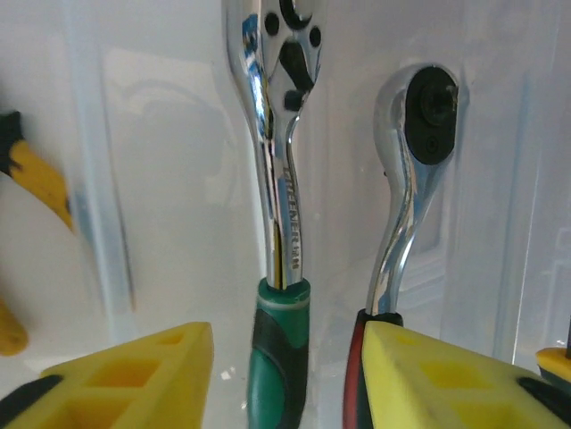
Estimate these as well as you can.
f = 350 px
Which way in the image would the green-handled ratchet wrench seen at (278, 206) need to slide to cover the red-handled wrench seen at (403, 206), left or right?
right
Panning which way, left or right, would carry the red-handled wrench seen at (403, 206) out of view before it ever reaches the centre?
left
